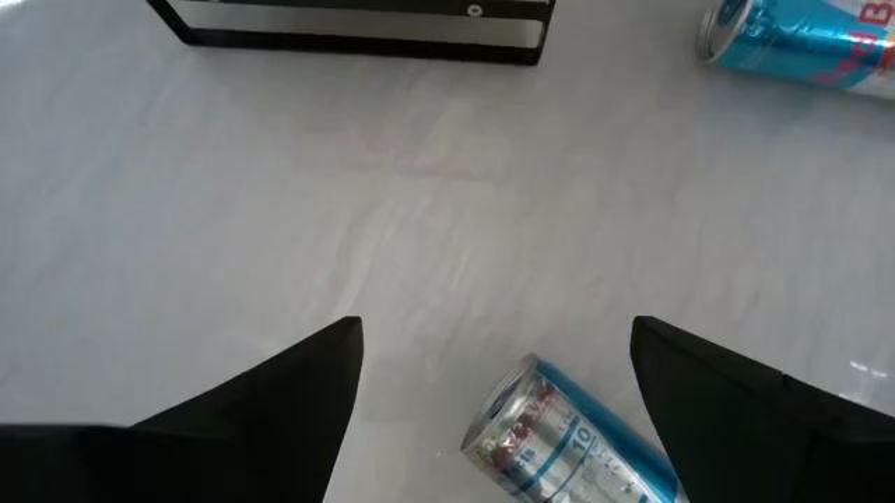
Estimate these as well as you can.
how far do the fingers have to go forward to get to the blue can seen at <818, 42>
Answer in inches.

Looks like 5.2 in.

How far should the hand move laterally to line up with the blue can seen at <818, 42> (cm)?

Should be 15.9 cm right.

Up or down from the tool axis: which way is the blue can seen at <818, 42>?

Move up.

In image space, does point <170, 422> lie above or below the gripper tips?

Point <170, 422> appears below the gripper tips in the picture.

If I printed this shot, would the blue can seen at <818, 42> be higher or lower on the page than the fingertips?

The blue can seen at <818, 42> is higher in the shot.

